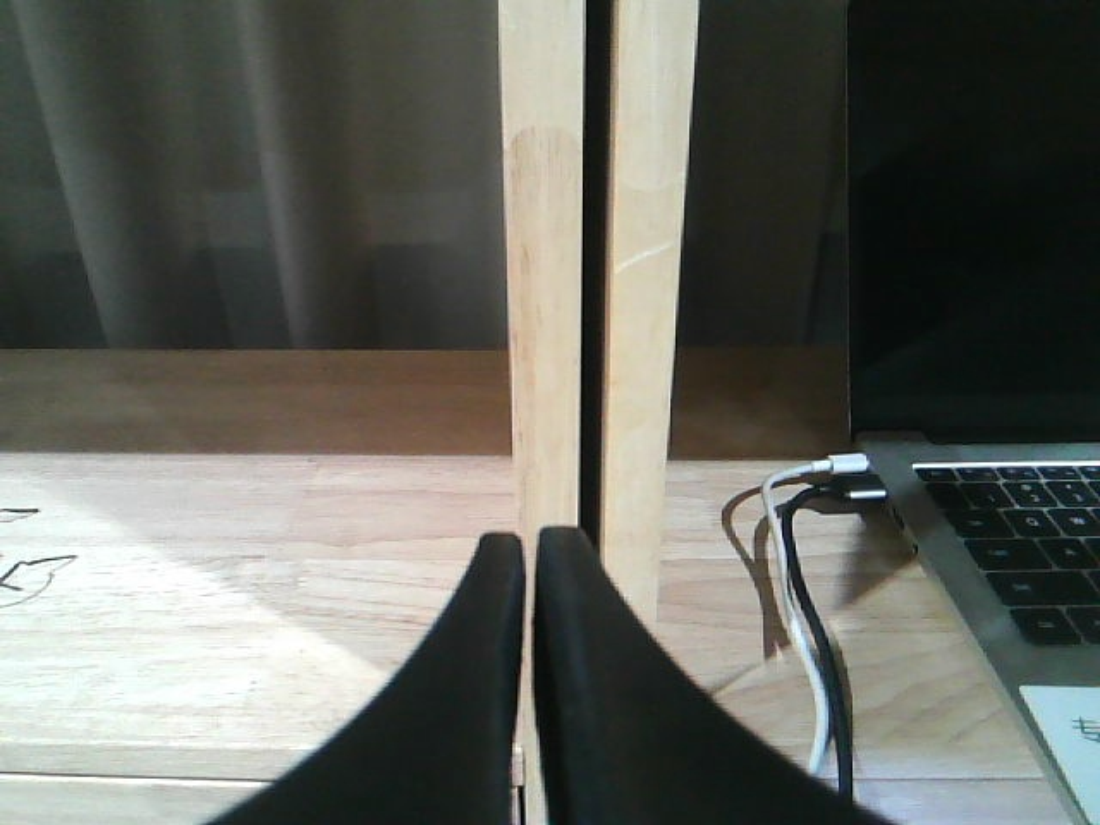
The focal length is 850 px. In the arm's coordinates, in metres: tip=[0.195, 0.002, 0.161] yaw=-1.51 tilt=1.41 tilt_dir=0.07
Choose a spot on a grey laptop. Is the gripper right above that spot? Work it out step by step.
Grey laptop: pixel (971, 93)
Going straight down, the gripper lands: below the image
Error right in the image ≈ 0.211 m
Error up in the image ≈ 0.323 m
Image right, in the arm's axes = (cos(yaw), sin(yaw)) = (cos(-1.51), sin(-1.51)) = (0.061, -0.998)
Image up, in the arm's axes = (-sin(yaw), cos(yaw)) = (0.998, 0.061)
Move = error right · image right + error up · image up = 0.211 · (0.061, -0.998) + 0.323 · (0.998, 0.061) = (0.335, -0.191) m
New position = tip + move = (0.195, 0.002) + (0.335, -0.191) = (0.530, -0.189) m
Length of the move = √(0.335² + (-0.191)²) = 0.386 m
Lined up (within 0.02 m)? 0.386 ≥ 0.02, so no
